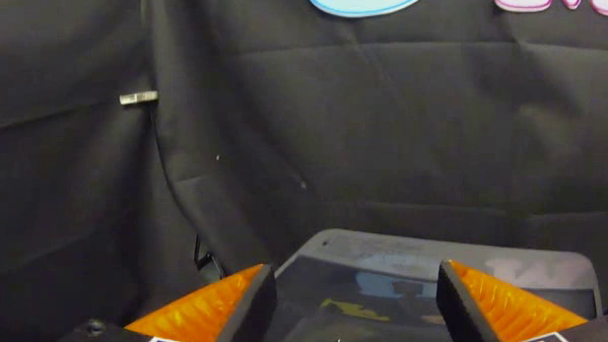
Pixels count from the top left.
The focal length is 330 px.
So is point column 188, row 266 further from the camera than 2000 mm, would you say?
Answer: no
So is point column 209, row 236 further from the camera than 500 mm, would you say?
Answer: yes
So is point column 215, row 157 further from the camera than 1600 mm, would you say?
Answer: no
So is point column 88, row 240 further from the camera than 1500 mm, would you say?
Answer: no
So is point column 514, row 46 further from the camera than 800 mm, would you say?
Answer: no
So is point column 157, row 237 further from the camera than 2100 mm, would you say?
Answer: no
